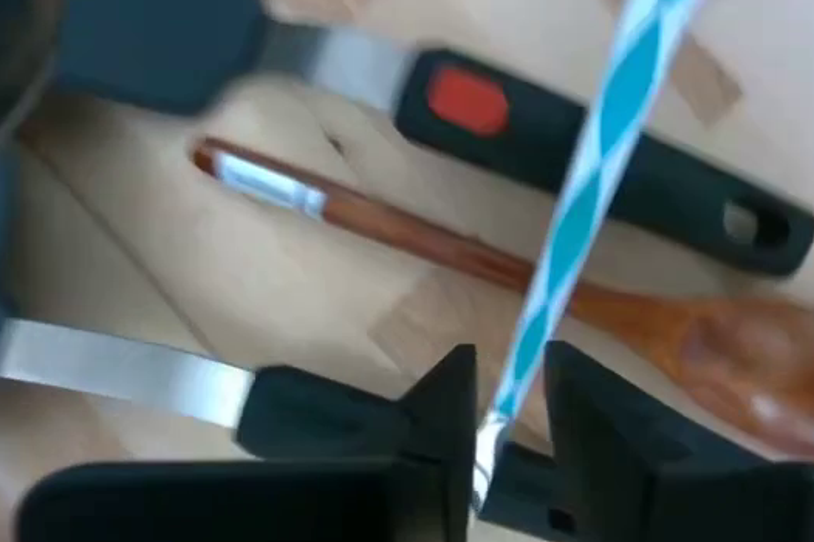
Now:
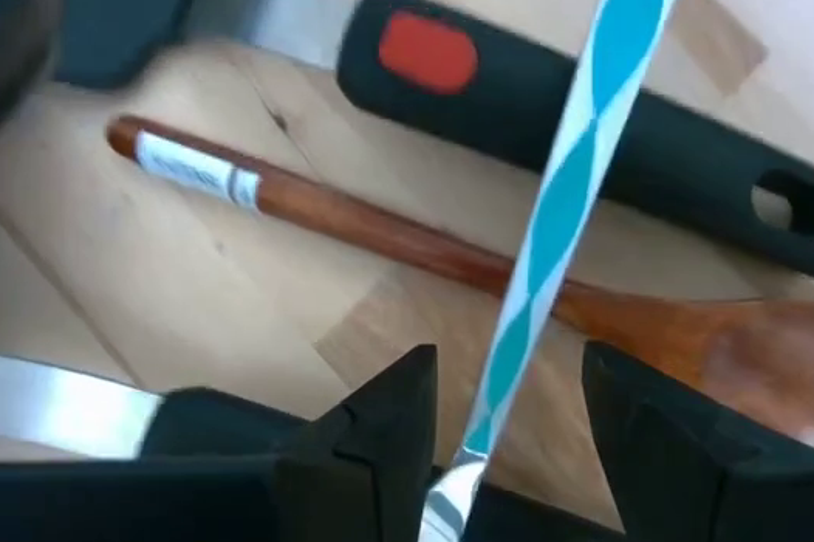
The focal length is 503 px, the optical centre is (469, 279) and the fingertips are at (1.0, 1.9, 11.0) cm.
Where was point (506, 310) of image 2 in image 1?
[529, 307]
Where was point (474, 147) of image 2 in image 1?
[501, 172]
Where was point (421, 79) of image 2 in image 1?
[463, 122]
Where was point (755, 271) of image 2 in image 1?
[726, 274]
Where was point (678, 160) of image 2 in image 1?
[666, 189]
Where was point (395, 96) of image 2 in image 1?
[442, 135]
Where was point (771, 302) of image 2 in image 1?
[737, 301]
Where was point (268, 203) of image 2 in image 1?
[332, 216]
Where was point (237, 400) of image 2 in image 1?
[315, 377]
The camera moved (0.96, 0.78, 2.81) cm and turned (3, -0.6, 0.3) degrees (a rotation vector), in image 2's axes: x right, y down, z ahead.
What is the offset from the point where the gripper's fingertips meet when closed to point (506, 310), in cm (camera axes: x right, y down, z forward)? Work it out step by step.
Same point in image 1: (529, 307)
Lens distortion: small
Corrected for the turn = (529, 307) rotated by (-3, 0.6, -0.3) degrees = (535, 333)
Disparity in x = 535 - 506 = 29 px
Pixels from centre = 535 - 469 = 66 px
Depth = (focal length * move right - pixels from centre * move ahead) / disparity = (503 * 0.96 - 66 * 2.81) / 29 = (482.88 - 185.46) / 29 = 297.42 / 29 = 10.3 cm
Right of the camera = (x - centre x) * depth / focal length = (506 - 469) * 10.3 / 503 = 0.8 cm
Down from the camera = (y - centre y) * depth / focal length = (310 - 279) * 10.3 / 503 = 0.6 cm
From the fingertips = (right, down, depth) - fingertips = (0.8, 0.6, 10.3) - (1.0, 1.9, 11.0) = (-0.2, -1.3, -0.7) cm
Between the fingers? maybe
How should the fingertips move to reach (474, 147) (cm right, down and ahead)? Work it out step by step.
Same point in image 1: (501, 172)
Lens distortion: small
Corrected for the turn = (501, 172) rotated by (-3, 0.6, -0.3) degrees = (505, 199)
Disparity in y = 199 - 147 = 52 px
Pixels from centre = 199 - 279 = -80 px
Depth = (focal length * move down - pixels from centre * move ahead) / disparity = (503 * 0.78 - (-80) * 2.81) / 52 = (392.34 - (-224.8)) / 52 = 617.14 / 52 = 11.9 cm
Right of the camera = (x - centre x) * depth / focal length = (474 - 469) * 11.9 / 503 = 0.1 cm
Down from the camera = (y - centre y) * depth / focal length = (147 - 279) * 11.9 / 503 = -3.1 cm
From the fingertips = (right, down, depth) - fingertips = (0.1, -3.1, 11.9) - (1.0, 1.9, 11.0) = (-0.9, -5.0, 0.9) cm
Between the fingers? no
